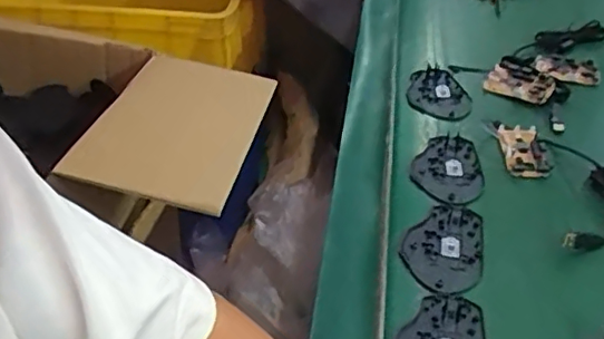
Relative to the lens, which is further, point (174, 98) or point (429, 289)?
point (174, 98)

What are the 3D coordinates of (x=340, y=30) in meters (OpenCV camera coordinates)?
(0.080, -0.289, 1.306)

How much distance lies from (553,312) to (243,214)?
103.4 centimetres

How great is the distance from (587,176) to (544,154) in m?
0.051

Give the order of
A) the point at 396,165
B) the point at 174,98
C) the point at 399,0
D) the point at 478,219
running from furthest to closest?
the point at 399,0 > the point at 174,98 > the point at 396,165 > the point at 478,219

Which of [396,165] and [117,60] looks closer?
[396,165]

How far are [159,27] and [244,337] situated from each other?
3.154ft

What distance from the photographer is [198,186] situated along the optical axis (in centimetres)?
89.7

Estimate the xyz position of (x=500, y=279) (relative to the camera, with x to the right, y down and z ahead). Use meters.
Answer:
(0.180, 0.099, 0.568)

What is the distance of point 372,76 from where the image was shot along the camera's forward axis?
2.812 feet

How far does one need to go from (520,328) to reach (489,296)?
0.039m

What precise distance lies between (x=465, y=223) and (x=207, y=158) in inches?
16.47

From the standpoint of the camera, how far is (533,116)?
77.3cm

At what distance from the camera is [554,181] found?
27.56 inches

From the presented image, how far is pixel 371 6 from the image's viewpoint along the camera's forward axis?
994 mm

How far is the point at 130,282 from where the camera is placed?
0.347 metres

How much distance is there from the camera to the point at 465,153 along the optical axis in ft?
2.347

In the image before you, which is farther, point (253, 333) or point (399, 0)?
point (399, 0)

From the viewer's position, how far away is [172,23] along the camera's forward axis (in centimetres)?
123.5

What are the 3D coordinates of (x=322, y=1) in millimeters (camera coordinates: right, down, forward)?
(42, -346, 1293)

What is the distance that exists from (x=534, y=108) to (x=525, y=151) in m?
0.099

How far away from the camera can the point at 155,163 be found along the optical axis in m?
0.903

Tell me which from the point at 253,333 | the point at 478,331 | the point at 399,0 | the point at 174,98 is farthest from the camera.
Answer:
the point at 399,0
